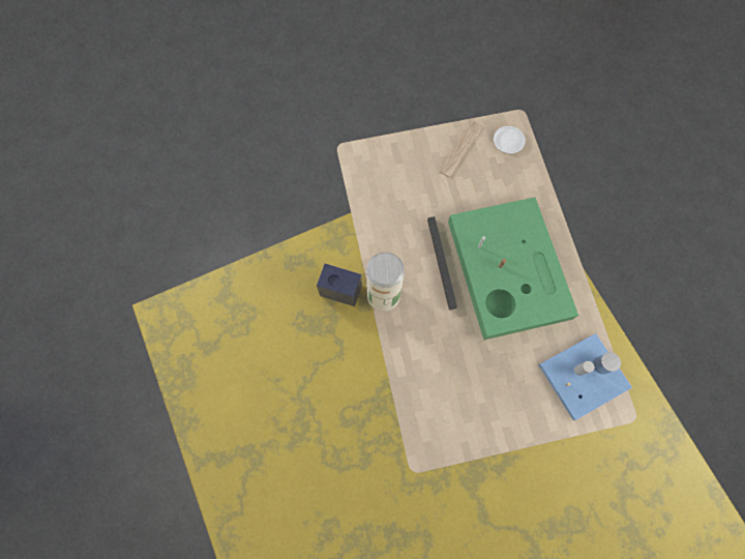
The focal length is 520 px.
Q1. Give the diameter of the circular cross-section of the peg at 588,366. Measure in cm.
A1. Approximately 1.6 cm.

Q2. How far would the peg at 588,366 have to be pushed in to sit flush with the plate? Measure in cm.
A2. Approximately 3.8 cm.

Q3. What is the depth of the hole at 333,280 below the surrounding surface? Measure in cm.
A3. Approximately 0.6 cm.

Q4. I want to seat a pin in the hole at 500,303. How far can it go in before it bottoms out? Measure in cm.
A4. Approximately 2.5 cm.

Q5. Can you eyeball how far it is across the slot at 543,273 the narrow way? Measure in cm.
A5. Approximately 2.1 cm.

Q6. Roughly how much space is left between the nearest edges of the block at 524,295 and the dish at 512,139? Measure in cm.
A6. Approximately 10.0 cm.

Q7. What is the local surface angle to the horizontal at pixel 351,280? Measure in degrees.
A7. Approximately 0°.

